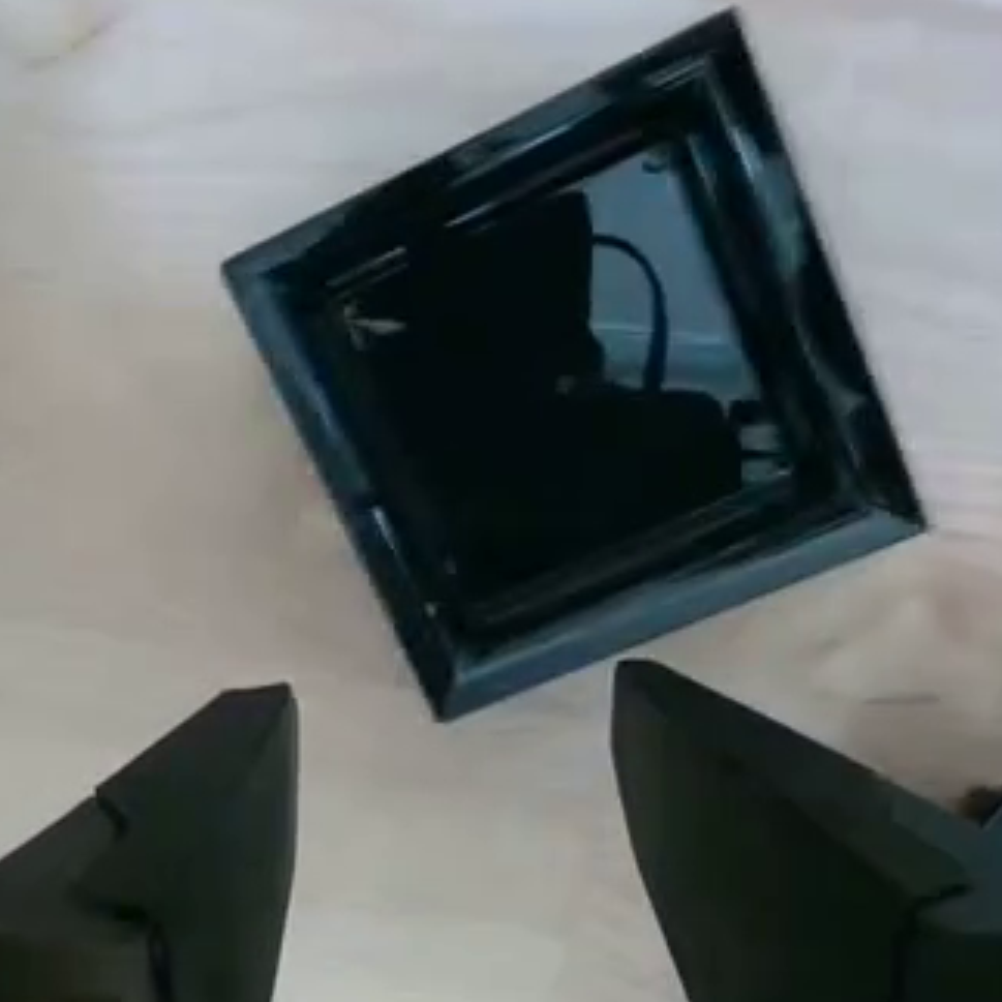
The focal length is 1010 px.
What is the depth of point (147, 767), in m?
0.080
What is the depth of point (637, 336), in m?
0.133
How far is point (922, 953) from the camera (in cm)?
5.6
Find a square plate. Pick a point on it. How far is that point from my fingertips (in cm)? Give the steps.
Where the fingertips would meet: pixel (445, 698), depth ≈ 11.0 cm
Square plate: pixel (569, 404), depth ≈ 13.6 cm
Forward = object depth - fingertip depth = 13.6 - 11.0 = 2.6 cm
Right of the fingertips ≈ 1.9 cm
Down from the fingertips ≈ -3.5 cm
Total distance = √(forward² + right² + down²) = √(2.6² + 1.9² + (-3.5)²) = 4.8 cm
